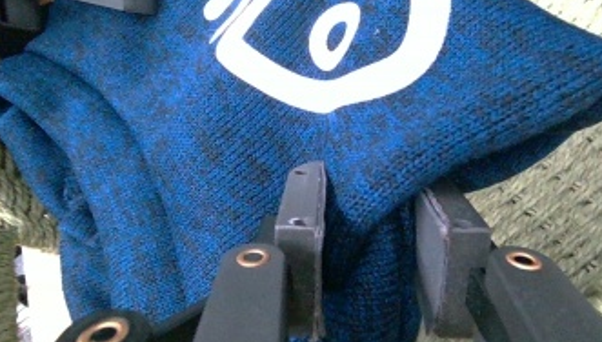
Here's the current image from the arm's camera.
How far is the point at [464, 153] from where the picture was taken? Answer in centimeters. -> 7.6 cm
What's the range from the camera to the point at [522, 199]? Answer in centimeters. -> 20.0 cm
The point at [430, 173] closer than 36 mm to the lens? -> No
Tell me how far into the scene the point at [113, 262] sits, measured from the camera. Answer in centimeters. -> 13.1 cm
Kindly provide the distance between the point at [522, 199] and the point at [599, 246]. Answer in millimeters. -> 39 mm
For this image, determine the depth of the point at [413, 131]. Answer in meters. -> 0.079 m
